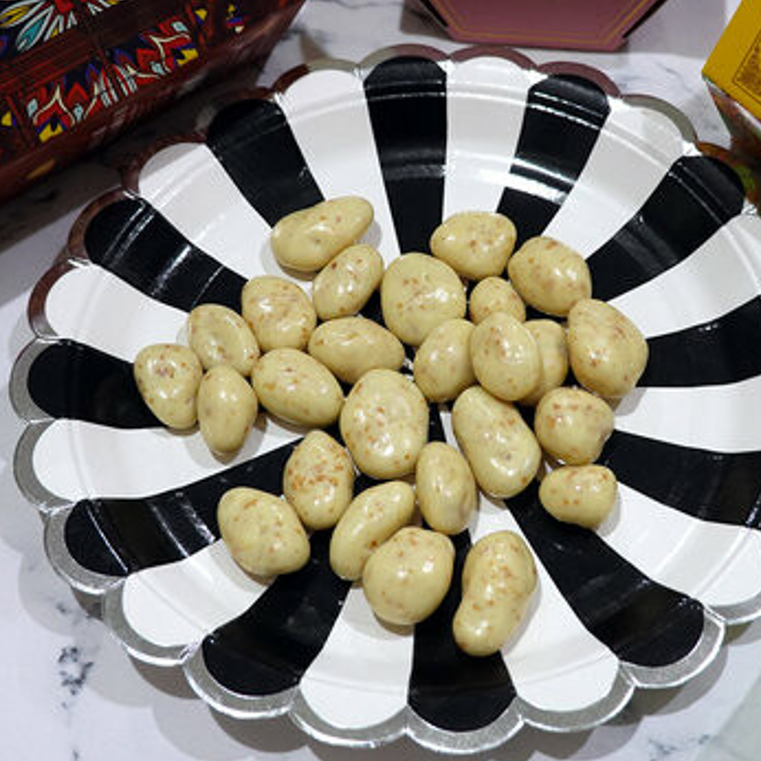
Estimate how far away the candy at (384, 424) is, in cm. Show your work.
Opposite edges: (384, 370), (384, 480)
True size: about 2.8 cm
Apparent size = 480 - 370 = 110 px
Focal length: about 1460 px
Depth = focal length * true size / apparent size = 1460 * 2.8 / 110 = 37.2 cm
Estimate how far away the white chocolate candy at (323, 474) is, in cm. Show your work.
Opposite edges: (319, 430), (319, 530)
True size: about 2.4 cm
Apparent size = 530 - 430 = 100 px
Depth = focal length * true size / apparent size = 1460 * 2.4 / 100 = 35.0 cm
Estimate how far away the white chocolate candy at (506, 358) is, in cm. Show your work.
Opposite edges: (506, 314), (506, 402)
True size: about 2.5 cm
Apparent size = 402 - 314 = 88 px
Depth = focal length * true size / apparent size = 1460 * 2.5 / 88 = 41.5 cm
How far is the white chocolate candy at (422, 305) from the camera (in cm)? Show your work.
Opposite edges: (414, 252), (414, 347)
True size: about 2.8 cm
Apparent size = 347 - 252 = 95 px
Depth = focal length * true size / apparent size = 1460 * 2.8 / 95 = 43.0 cm
